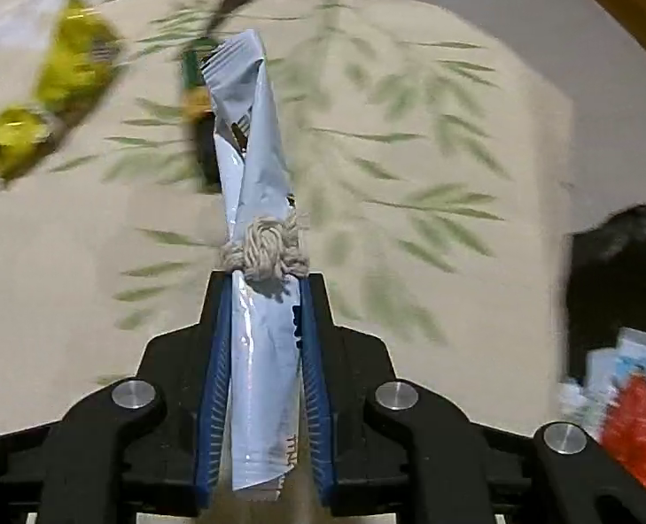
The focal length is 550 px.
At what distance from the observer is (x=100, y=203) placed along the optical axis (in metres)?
0.20

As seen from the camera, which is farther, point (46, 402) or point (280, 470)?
point (46, 402)

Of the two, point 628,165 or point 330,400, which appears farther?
point 628,165

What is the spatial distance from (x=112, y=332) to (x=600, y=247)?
31.2 centimetres

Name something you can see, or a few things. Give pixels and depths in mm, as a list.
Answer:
- silver wrapper [254, 152]: 127 mm
- yellow wrapper [59, 95]: 207 mm

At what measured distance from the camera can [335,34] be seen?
261 mm

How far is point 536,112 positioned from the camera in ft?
0.80

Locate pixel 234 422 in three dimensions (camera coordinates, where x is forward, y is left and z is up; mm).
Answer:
(104, 17, -32)

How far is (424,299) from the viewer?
0.579ft

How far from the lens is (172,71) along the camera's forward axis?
24.0 centimetres

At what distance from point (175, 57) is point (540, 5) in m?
1.53

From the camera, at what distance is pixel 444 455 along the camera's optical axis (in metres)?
0.07

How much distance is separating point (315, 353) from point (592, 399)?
321 millimetres

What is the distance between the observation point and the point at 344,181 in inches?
8.06

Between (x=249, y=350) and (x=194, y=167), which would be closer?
(x=249, y=350)

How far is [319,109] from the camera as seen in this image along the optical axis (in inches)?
8.97

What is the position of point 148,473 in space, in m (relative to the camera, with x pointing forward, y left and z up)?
(0.069, 0.023, -0.030)
